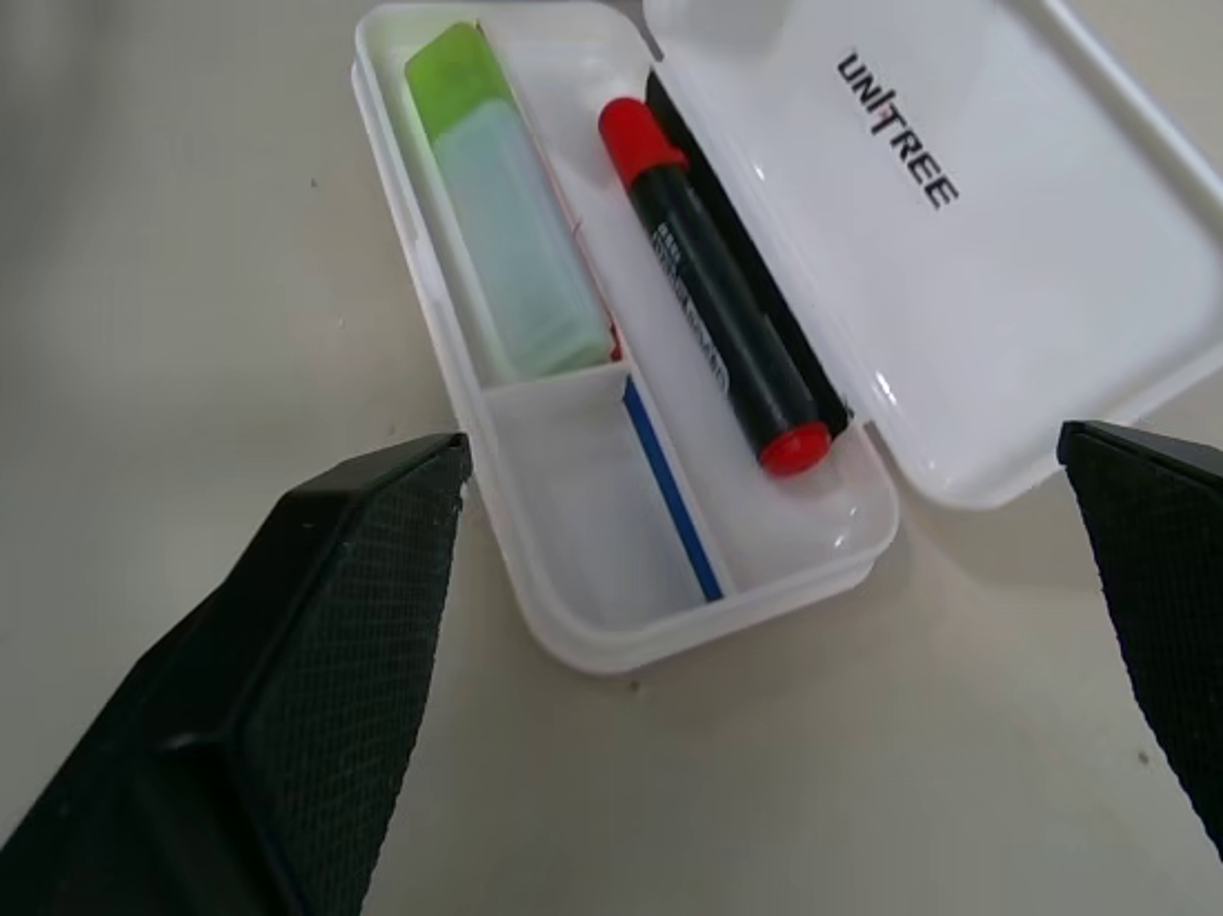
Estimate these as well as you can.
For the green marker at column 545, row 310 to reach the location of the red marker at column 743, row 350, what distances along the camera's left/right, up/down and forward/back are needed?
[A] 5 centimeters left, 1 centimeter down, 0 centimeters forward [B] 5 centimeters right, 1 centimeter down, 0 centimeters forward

[B] 5 centimeters right, 1 centimeter down, 0 centimeters forward

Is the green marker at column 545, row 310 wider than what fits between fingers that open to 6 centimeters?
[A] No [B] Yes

[A] No

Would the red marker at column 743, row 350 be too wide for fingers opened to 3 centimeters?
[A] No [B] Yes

[A] No

